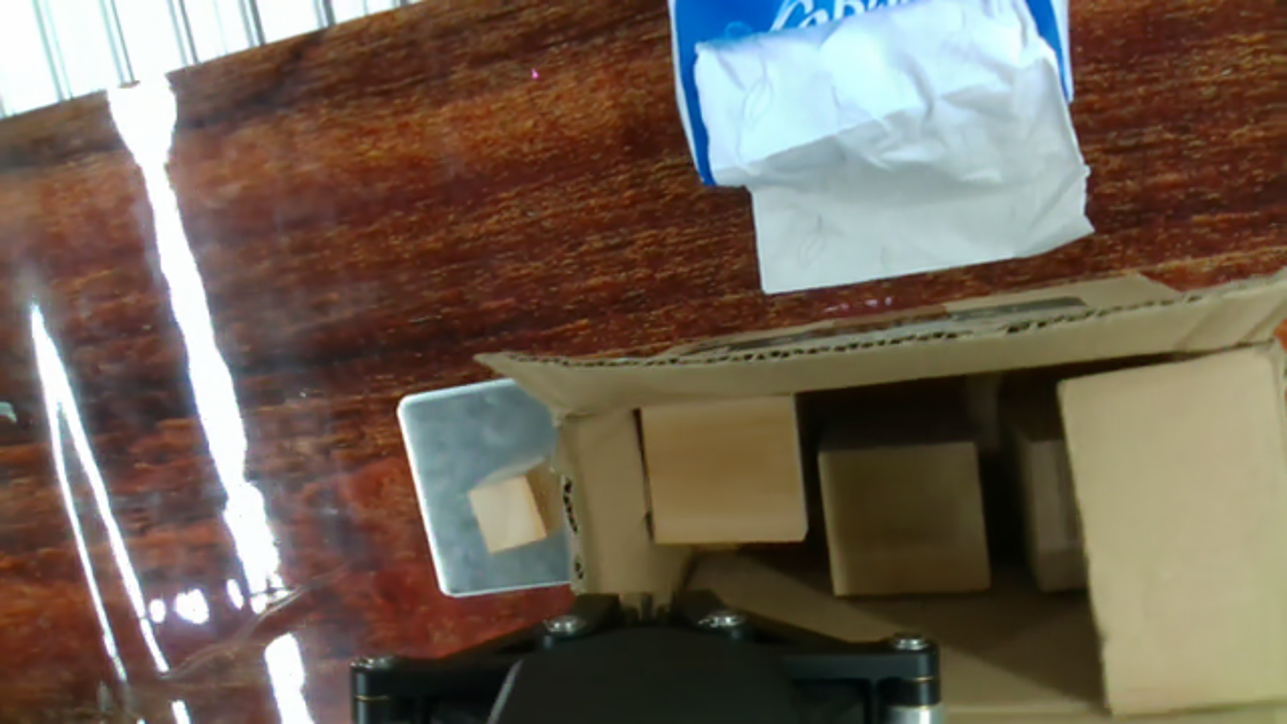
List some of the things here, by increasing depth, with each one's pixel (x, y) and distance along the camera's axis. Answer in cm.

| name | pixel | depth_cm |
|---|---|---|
| cardboard box | [1179, 467] | 25.0 |
| wooden block | [1036, 445] | 33.7 |
| white tissue | [920, 135] | 34.8 |
| wooden block | [901, 517] | 35.7 |
| wooden block | [724, 471] | 36.5 |
| wooden block | [511, 511] | 41.3 |
| silver metal tray | [455, 439] | 44.9 |

